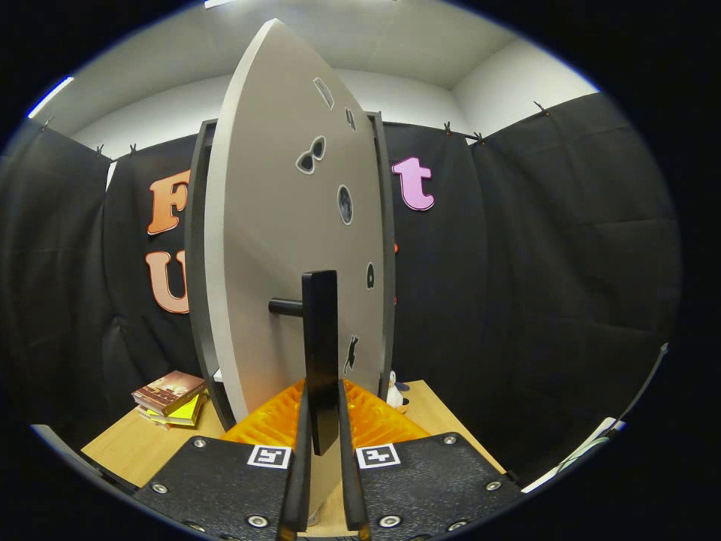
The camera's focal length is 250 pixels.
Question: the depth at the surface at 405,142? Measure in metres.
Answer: 0.898 m from the camera.

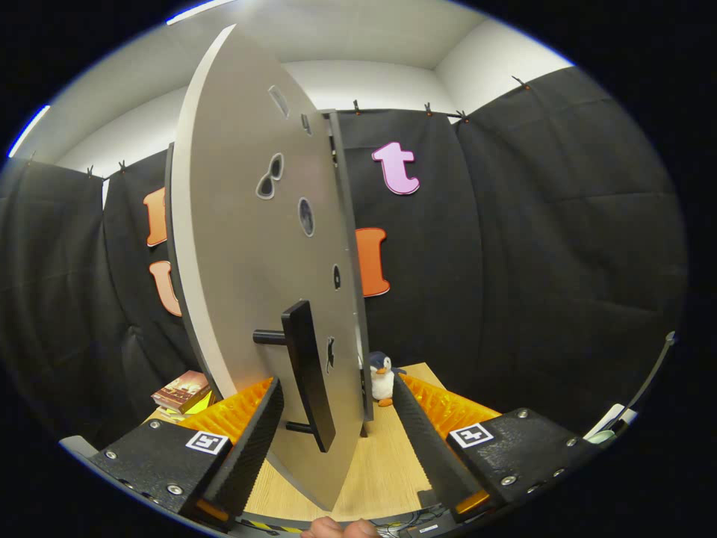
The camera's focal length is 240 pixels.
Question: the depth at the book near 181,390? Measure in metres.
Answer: 0.602 m from the camera.

